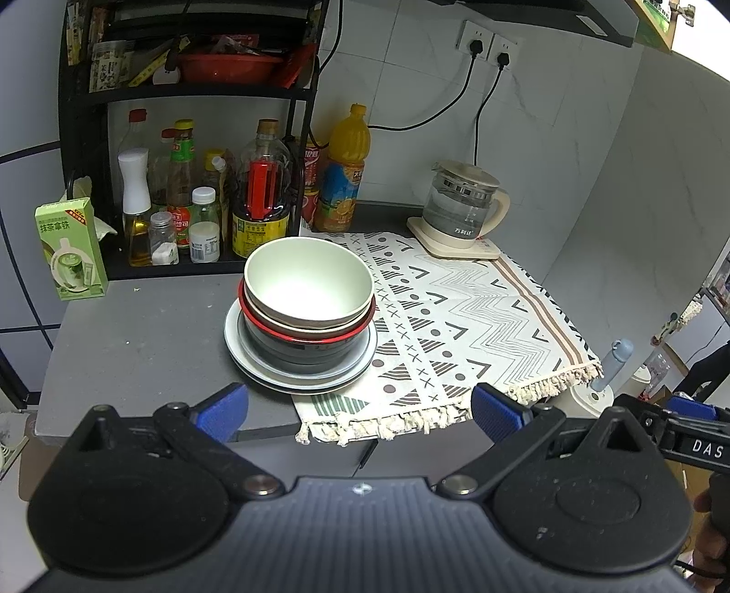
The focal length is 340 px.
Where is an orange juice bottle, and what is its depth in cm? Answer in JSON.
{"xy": [348, 143], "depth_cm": 58.7}
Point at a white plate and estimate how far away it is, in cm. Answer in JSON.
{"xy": [285, 382], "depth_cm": 37.3}
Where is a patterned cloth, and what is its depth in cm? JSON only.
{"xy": [460, 324], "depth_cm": 57.4}
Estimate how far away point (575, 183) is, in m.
0.974
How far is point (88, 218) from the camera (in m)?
0.353
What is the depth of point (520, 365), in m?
0.530
